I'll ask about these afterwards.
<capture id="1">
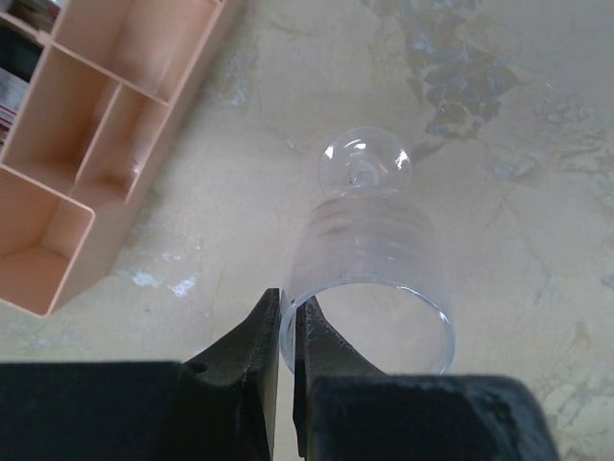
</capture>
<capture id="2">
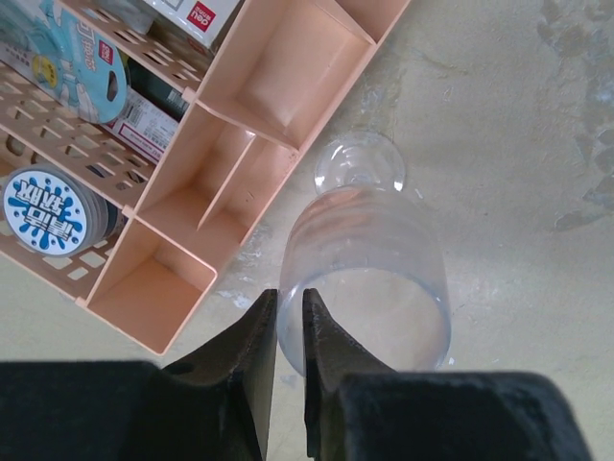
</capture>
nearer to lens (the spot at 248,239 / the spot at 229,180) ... the spot at 229,180
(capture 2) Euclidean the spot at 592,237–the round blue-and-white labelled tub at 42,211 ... 39.4 cm
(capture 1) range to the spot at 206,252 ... 33.5 cm
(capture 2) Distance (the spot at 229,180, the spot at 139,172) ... 7.8 cm
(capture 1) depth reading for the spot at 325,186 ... 33.0 cm
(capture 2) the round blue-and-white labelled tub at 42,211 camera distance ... 24.5 cm
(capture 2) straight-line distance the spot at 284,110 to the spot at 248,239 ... 11.4 cm
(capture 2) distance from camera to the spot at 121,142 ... 28.4 cm
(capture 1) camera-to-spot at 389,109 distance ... 32.1 cm
